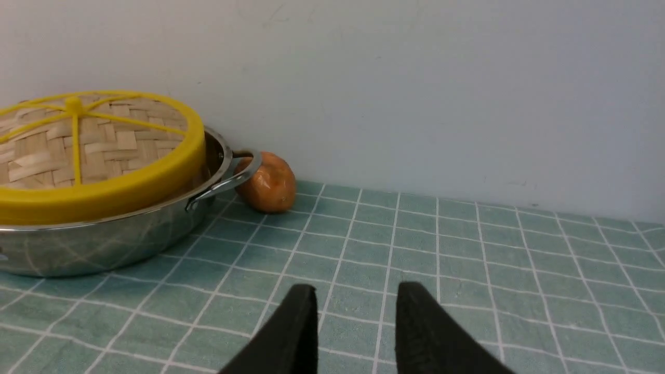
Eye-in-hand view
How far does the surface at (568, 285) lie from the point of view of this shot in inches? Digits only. 17.6
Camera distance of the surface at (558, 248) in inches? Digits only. 19.9
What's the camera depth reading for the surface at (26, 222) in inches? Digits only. 14.6
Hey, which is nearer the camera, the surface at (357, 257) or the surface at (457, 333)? surface at (457, 333)
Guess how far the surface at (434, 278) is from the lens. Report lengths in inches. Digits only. 17.5
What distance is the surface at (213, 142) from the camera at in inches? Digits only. 20.3
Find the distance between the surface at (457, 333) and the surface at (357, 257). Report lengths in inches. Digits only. 14.9
